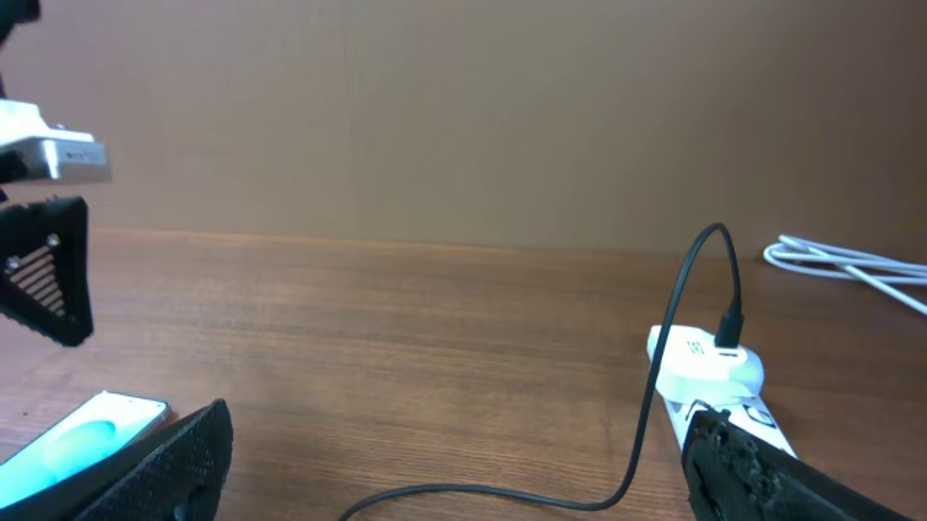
**Question:** Would telling the robot to swing its gripper leftward in the camera frame send it toward it or away from it, with respect to the white adaptor @ [710, 375]?
**Answer:** away from it

**Question:** To grab the white adaptor @ [710, 375] from the side while staying clear of the phone @ [113, 418], approach from its right or left side, camera's view?
**Answer:** right

